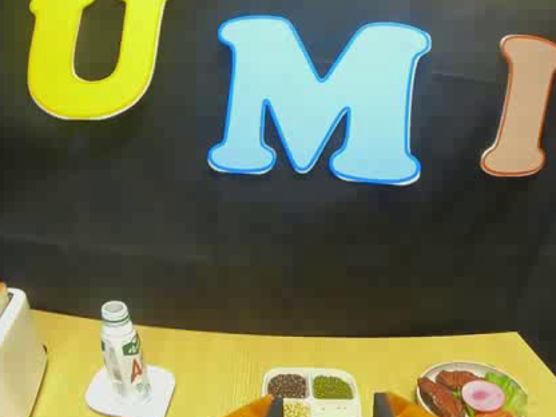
1. Does the gap between the lens and the small white bottle located at (120, 353) exceed 100cm?
No
2. What's the camera's distance to the surface at (38, 358), in centimeters? Tell me briefly.
The surface at (38, 358) lies at roughly 56.6cm from the camera.
3. Along the viewing direction, how far away is the smooth yellow wooden table located at (219, 368), in centimeters? Answer in a sentence.
Along the camera's viewing axis, the smooth yellow wooden table located at (219, 368) is 68.3cm out.
4. Camera distance of the surface at (353, 104), in centimeters? Answer in a sentence.
In camera coordinates, the surface at (353, 104) has a depth of 62.4cm.
5. Measure how far the surface at (309, 270) and the small white bottle located at (120, 353) are from each other. Measure in centimeters. Answer in a sentence.
The estimated distance from the small white bottle located at (120, 353) to the surface at (309, 270) is 35.5cm.
6. What's the range from the camera to the surface at (309, 270), in centimeters? Tell me briefly.
Measured from the camera, the surface at (309, 270) is 73.3cm away.
7. Report the point-to-point distance between the surface at (42, 80) and the smooth yellow wooden table located at (219, 368). Measure in centimeters. Answer in a sentence.
From the surface at (42, 80) to the smooth yellow wooden table located at (219, 368) it is 62.2cm.
8. depth from camera for the surface at (336, 150)
Measure in centimeters. Answer in a sentence.
The surface at (336, 150) has a depth from the camera of 65.5cm.
